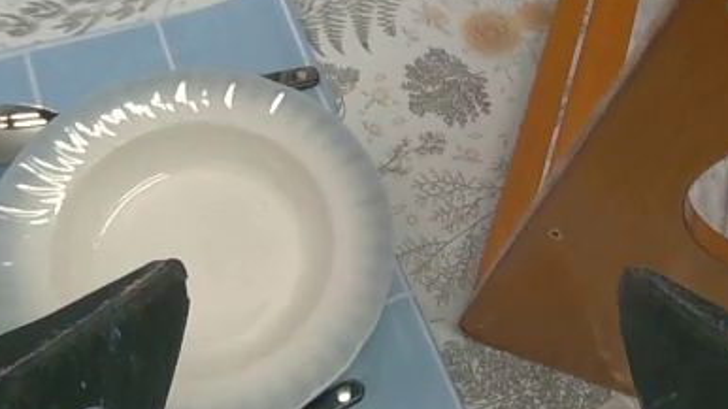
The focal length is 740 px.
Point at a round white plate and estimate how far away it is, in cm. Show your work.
Location: (227, 174)
Edges: (36, 139), (357, 351)
Size in the image = √((357 − 36)² + (351 − 139)²) = 385 px
True size ≈ 20.7 cm
Distance = focal length × true size / size in the image = 740 × 20.7 / 385 = 39.8 cm
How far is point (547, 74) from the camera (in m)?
0.486
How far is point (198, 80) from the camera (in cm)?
42.5
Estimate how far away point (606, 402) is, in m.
0.418
